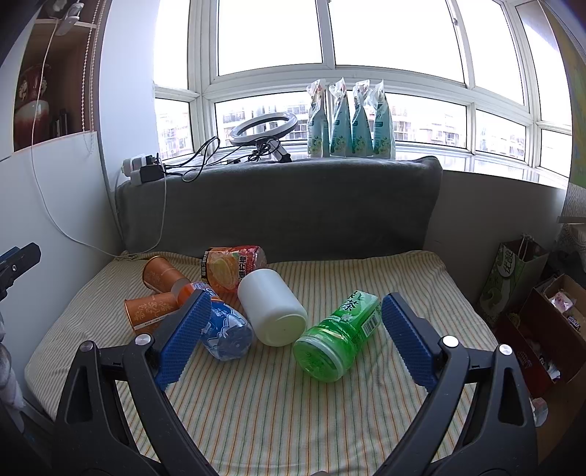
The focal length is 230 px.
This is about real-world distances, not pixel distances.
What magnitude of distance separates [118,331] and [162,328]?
14.09 inches

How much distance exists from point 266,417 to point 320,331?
118mm

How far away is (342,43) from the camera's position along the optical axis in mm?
903

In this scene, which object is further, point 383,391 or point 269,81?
point 269,81

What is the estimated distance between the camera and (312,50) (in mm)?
928

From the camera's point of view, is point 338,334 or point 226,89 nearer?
point 338,334

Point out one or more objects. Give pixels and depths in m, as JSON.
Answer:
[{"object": "green bottle", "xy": [336, 336], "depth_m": 0.215}, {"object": "grey cushion", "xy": [277, 205], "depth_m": 0.468}, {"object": "white jar", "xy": [272, 305], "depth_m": 0.264}, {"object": "orange can", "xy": [233, 265], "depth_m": 0.344}]

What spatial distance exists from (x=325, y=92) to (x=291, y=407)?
0.658m

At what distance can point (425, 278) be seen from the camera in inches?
14.27

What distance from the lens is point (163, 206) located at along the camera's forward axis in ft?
1.608

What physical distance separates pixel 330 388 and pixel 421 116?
1.371 metres

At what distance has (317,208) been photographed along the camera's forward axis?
0.466 meters

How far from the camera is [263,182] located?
0.455m

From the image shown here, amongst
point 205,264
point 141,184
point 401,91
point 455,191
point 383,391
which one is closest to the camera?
point 383,391

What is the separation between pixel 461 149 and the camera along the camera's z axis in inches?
40.83

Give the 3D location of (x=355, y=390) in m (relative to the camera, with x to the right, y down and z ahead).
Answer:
(0.068, 0.178, 0.202)

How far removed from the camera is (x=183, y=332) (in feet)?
0.259

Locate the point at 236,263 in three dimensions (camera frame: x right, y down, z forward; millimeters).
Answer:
(-92, 49, 344)
